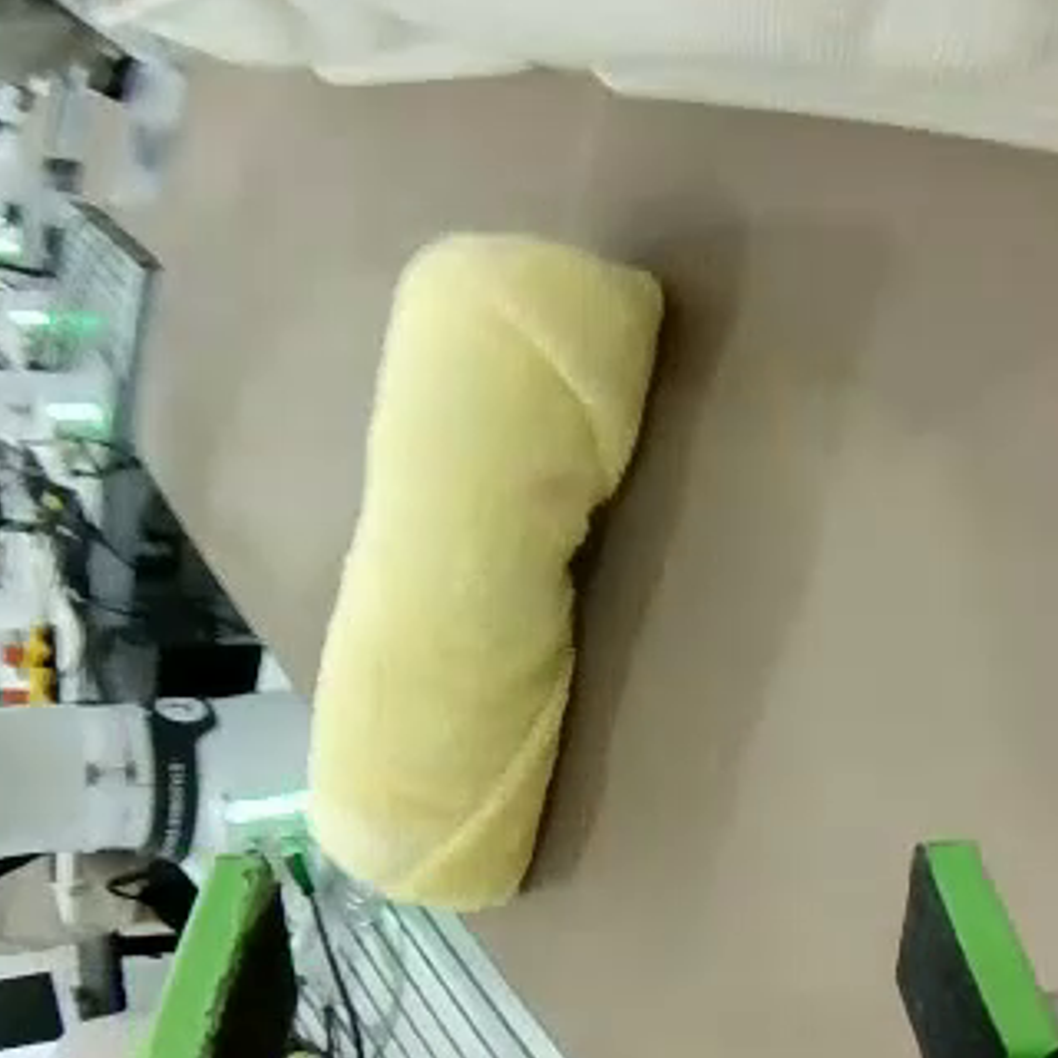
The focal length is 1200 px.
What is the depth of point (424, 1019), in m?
0.792
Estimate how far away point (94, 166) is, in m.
2.251
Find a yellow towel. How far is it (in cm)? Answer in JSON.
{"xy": [520, 348], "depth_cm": 32.8}
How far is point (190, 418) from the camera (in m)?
0.800
